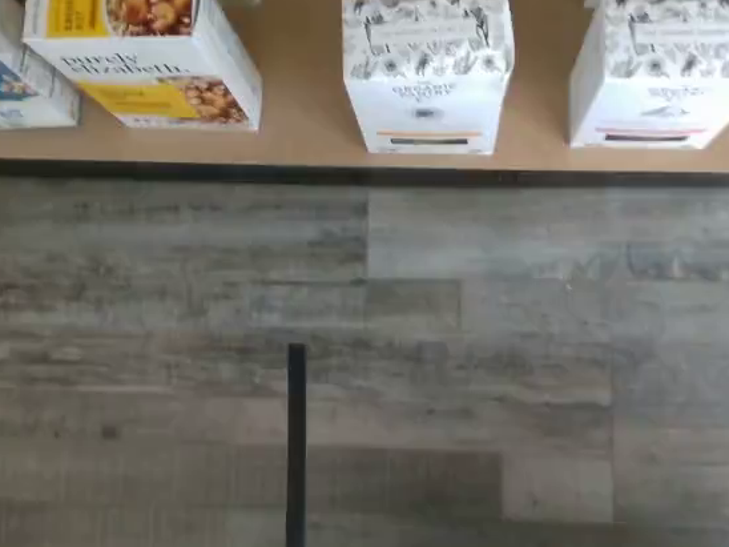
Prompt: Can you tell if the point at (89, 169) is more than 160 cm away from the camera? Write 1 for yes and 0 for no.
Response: 0

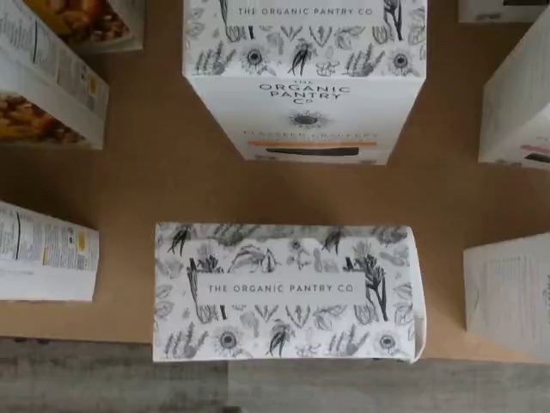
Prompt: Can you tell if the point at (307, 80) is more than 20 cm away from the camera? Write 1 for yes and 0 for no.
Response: 1

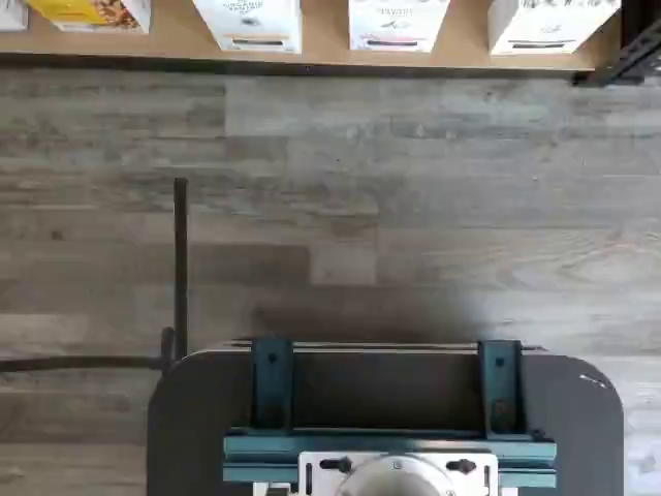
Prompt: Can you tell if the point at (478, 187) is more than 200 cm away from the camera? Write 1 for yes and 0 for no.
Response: 0

